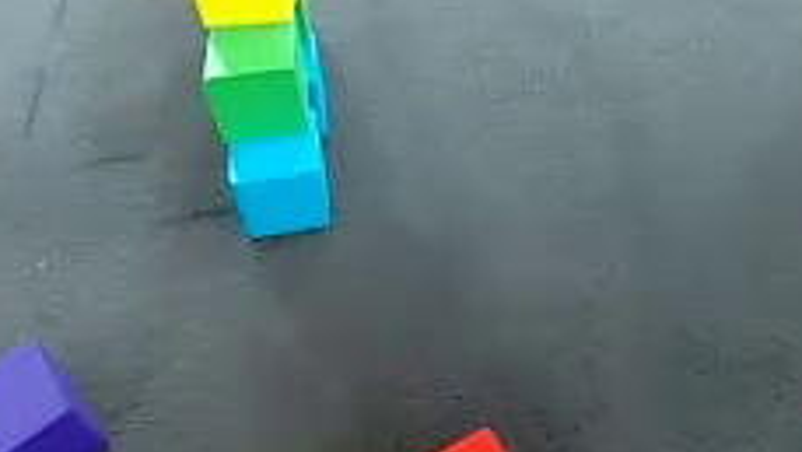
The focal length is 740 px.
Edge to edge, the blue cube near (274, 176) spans 3.1 cm.
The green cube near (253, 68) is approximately 3.2 cm in width.
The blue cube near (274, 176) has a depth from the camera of 23.7 cm.
